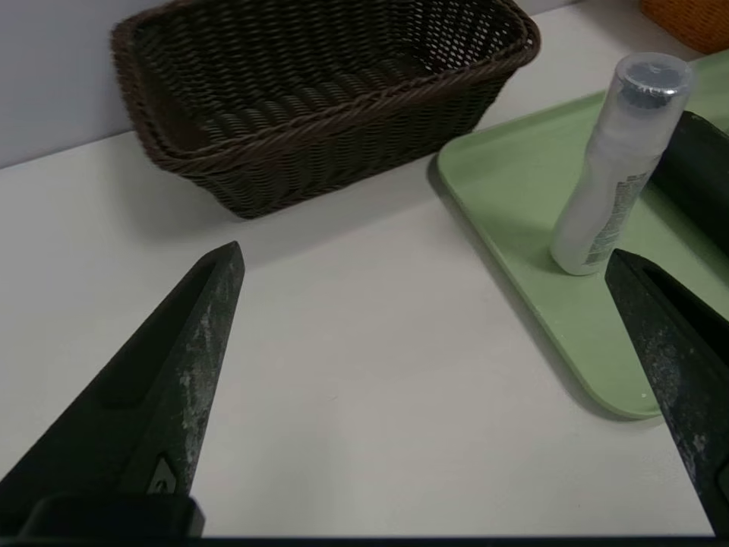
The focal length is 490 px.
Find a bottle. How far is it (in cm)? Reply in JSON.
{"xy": [618, 168], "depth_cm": 26.8}
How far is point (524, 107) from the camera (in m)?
0.472
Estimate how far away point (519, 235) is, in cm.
37.8
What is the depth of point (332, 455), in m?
0.295
